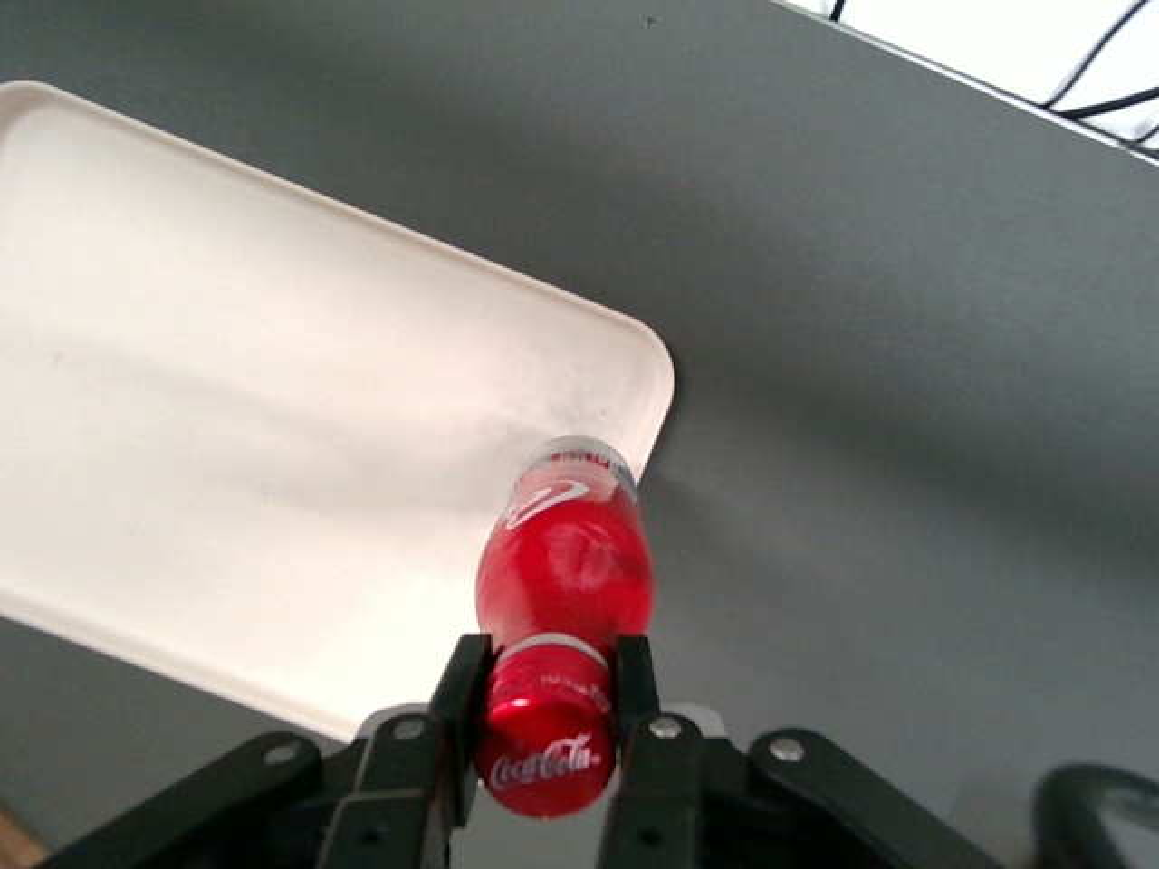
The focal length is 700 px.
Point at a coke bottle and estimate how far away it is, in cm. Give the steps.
Position in the image: (558, 562)
Edge pixels: (480, 629), (645, 629)
Size in the image = 645 - 480 = 165 px
Physical size ~ 3.9 cm
Depth = focal length * physical size / size in the image = 700 * 3.9 / 165 = 16.5 cm
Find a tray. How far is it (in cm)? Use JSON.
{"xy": [272, 362], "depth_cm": 36.7}
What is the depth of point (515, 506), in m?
0.195
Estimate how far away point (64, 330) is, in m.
0.363
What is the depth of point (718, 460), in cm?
37.7
